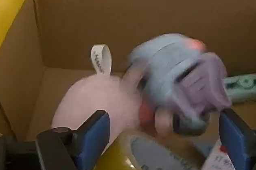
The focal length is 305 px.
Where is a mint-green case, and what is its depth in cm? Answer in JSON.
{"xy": [247, 88], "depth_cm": 27.3}
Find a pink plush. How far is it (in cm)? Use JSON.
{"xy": [80, 100], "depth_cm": 17.6}
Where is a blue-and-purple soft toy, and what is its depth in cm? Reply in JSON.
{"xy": [178, 84], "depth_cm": 14.6}
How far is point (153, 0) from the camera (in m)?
0.236
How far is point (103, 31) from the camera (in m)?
0.255
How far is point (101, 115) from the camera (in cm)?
12.2
